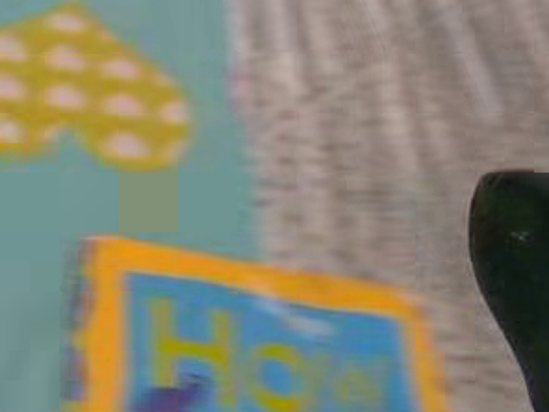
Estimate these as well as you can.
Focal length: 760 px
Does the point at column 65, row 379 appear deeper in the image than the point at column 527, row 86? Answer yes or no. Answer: No
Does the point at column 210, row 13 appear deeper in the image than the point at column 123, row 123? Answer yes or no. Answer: Yes
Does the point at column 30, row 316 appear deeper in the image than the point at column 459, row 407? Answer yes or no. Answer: No
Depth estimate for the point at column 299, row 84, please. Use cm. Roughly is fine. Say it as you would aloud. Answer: Forty-seven centimetres
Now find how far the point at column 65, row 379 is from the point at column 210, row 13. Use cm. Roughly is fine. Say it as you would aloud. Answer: Twenty-seven centimetres
